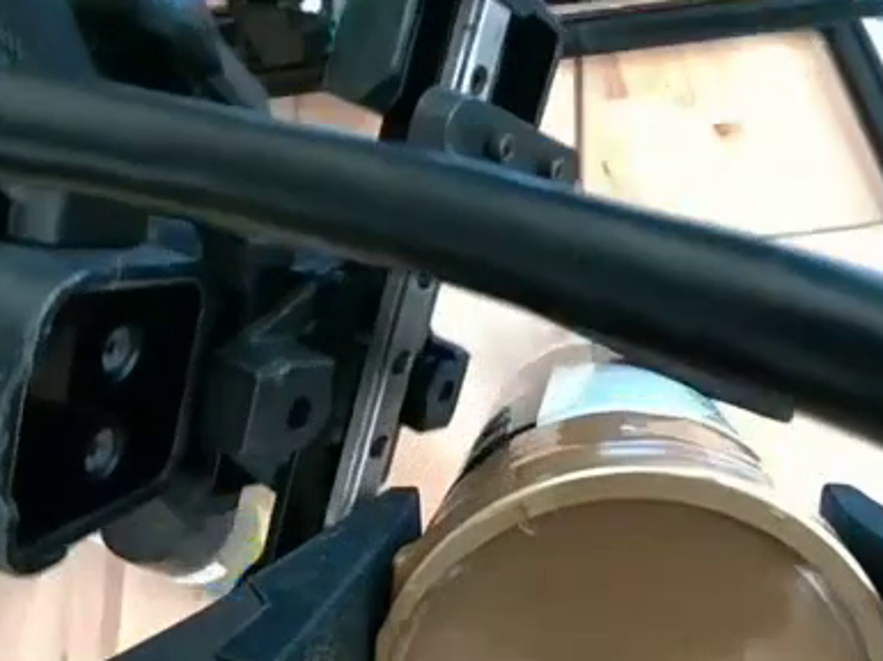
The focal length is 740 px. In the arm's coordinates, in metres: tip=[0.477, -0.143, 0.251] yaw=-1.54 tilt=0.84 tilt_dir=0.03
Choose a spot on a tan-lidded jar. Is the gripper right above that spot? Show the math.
Tan-lidded jar: pixel (641, 657)
Where the gripper would land: (619, 523)
Offset right in the picture ≈ 0.000 m
Offset up in the picture ≈ -0.022 m
Picture right, in the arm's axes = (cos(yaw), sin(yaw)) = (cos(-1.54), sin(-1.54)) = (0.031, -1.000)
Picture up, in the arm's axes = (-sin(yaw), cos(yaw)) = (1.000, 0.031)
Move = offset right × picture right + offset up × picture up = 0.000 × (0.031, -1.000) + (-0.022) × (1.000, 0.031) = (-0.022, -0.001) m
Target = tip + move = (0.477, -0.143) + (-0.022, -0.001) = (0.455, -0.144) m
Length of the move = √((-0.022)² + (-0.001)²) = 0.022 m
Lined up (within 0.02 m)? 0.022 ≥ 0.02, so no
